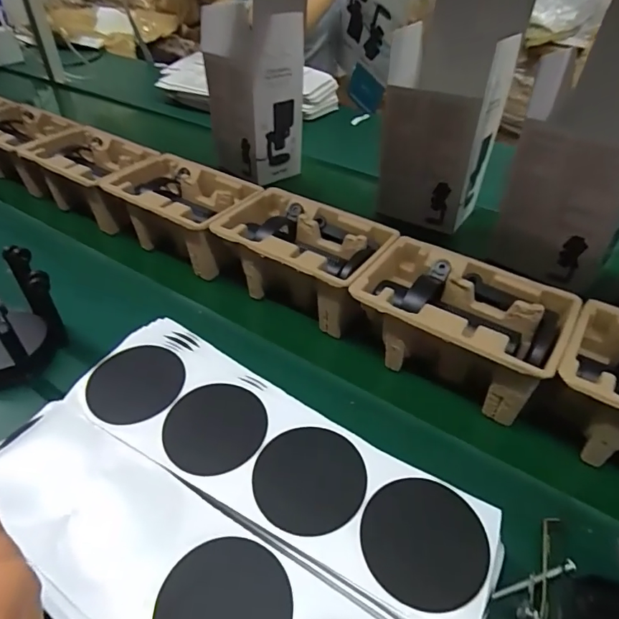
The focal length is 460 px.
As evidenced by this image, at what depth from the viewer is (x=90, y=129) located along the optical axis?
86.9 centimetres

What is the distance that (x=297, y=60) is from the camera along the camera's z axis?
0.832 metres

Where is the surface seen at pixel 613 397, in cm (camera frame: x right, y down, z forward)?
(27.4, 7.9, 42.3)

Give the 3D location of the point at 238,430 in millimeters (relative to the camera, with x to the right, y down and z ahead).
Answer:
(-66, 112, 432)

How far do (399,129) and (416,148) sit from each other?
0.043 metres

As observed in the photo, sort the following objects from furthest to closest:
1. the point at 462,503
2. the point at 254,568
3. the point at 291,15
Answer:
the point at 291,15
the point at 462,503
the point at 254,568

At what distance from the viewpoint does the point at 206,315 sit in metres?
0.652

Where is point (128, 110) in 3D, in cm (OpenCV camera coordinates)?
(-52.5, -57.6, 132.3)

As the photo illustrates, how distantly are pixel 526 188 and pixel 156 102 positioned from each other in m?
1.049

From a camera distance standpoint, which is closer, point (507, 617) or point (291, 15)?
point (507, 617)

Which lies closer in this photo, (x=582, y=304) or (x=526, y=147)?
(x=582, y=304)

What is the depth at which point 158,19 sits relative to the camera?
2068mm

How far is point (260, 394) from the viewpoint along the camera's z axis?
465 mm

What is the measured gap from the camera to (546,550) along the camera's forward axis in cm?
41.5

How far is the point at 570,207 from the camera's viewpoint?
2.068 ft

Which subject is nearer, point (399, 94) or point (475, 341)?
point (475, 341)

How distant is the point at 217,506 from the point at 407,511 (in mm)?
154

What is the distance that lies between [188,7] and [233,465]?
2.490m

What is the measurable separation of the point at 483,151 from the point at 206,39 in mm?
556

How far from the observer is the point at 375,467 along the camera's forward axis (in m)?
0.403

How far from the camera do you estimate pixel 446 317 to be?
50.0cm

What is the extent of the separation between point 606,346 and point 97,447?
532mm

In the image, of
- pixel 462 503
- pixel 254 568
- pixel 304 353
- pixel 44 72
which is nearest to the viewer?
pixel 254 568
